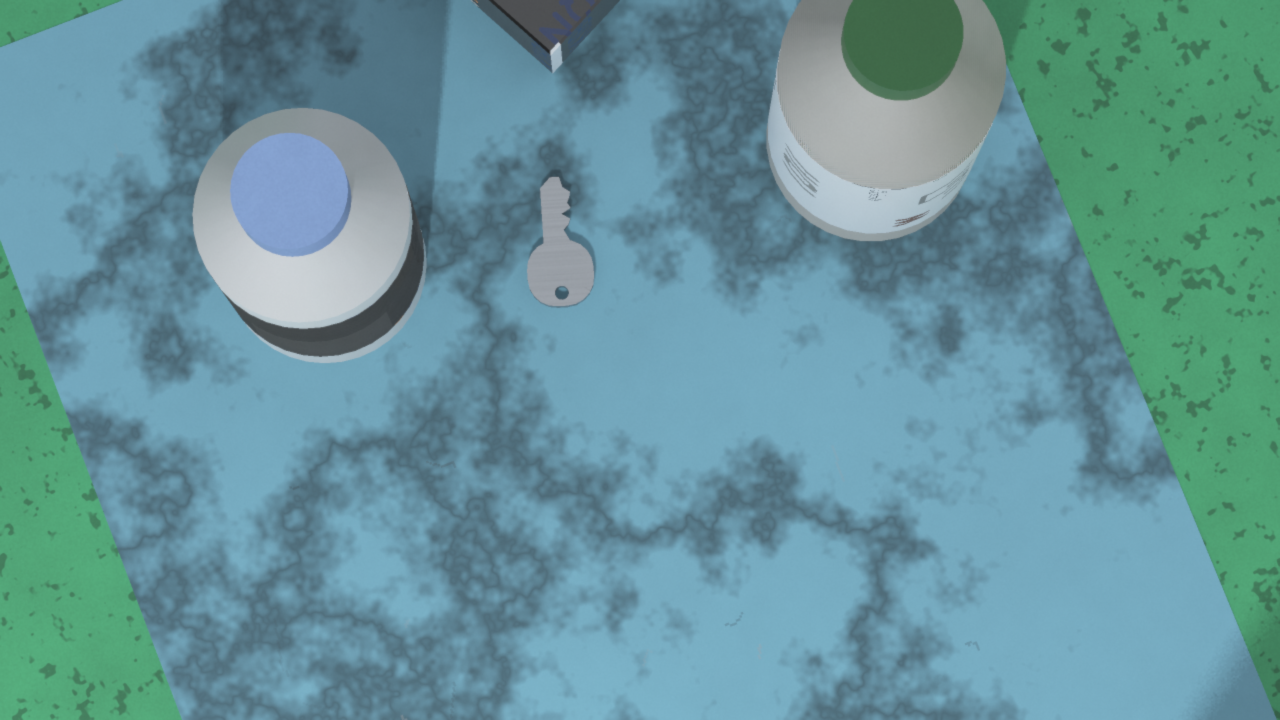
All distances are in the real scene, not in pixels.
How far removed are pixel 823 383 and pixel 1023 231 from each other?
0.236 feet

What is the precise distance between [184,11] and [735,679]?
24.8 centimetres

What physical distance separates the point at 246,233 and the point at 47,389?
0.14m

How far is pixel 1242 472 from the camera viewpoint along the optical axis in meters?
1.15

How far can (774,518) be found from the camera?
3.768ft

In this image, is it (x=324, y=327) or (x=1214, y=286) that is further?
(x=1214, y=286)

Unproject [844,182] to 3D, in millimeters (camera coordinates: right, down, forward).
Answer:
(54, -47, 1074)

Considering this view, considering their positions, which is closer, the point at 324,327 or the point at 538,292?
the point at 324,327

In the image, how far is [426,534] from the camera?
3.766ft

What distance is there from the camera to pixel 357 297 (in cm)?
106.7

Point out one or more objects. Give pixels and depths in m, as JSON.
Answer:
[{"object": "key", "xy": [558, 254], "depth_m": 1.154}]

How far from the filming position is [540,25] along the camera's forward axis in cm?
113.8

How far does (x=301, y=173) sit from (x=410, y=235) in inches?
2.14

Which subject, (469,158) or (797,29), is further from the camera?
(469,158)

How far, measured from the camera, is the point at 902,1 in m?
1.02

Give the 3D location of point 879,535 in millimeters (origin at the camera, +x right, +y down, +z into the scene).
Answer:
(68, 50, 1148)

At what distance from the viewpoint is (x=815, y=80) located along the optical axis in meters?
1.04

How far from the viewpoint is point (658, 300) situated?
1156 millimetres
